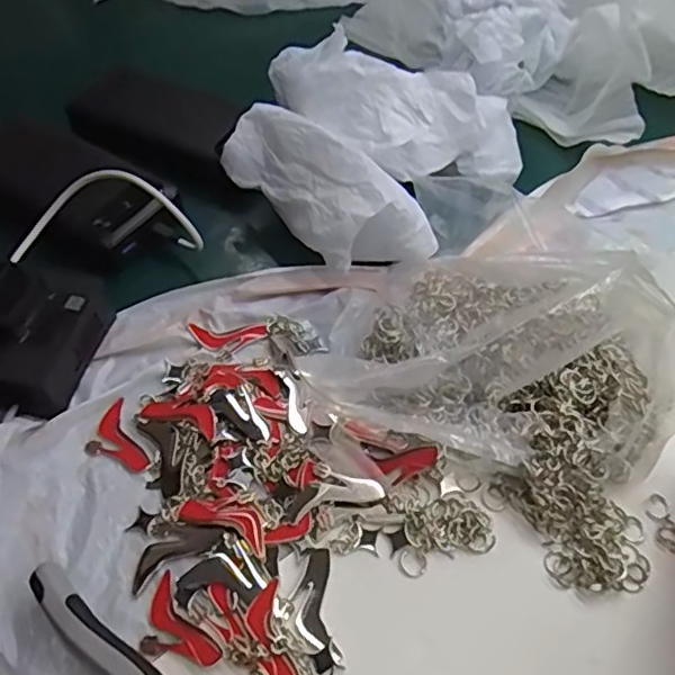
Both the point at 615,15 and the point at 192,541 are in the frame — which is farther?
the point at 615,15

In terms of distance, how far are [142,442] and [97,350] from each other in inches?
2.64

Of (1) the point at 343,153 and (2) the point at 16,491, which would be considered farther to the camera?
(1) the point at 343,153

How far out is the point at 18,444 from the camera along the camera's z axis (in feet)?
1.087

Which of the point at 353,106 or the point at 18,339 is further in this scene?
the point at 353,106

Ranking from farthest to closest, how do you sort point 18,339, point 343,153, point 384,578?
point 343,153 > point 18,339 > point 384,578

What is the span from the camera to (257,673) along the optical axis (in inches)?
10.72

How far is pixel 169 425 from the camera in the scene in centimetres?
34.3

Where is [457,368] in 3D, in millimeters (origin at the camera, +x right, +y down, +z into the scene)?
(63, 16, 343)

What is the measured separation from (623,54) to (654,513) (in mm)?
328

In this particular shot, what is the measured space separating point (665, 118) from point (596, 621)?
0.421 m

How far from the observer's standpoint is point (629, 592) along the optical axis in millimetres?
298

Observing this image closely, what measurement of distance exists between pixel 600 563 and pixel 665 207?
276mm

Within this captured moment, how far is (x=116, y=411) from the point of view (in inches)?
13.89

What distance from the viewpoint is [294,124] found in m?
0.405

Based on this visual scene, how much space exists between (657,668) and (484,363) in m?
0.155

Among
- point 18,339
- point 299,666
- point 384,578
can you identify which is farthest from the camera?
point 18,339

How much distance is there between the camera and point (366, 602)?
29.4cm

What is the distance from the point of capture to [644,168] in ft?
1.569

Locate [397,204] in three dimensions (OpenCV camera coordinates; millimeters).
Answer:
(34, -74, 363)

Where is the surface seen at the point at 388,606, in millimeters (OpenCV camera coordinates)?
(23, 122, 294)

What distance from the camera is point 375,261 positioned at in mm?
409

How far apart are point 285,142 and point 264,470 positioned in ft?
0.677
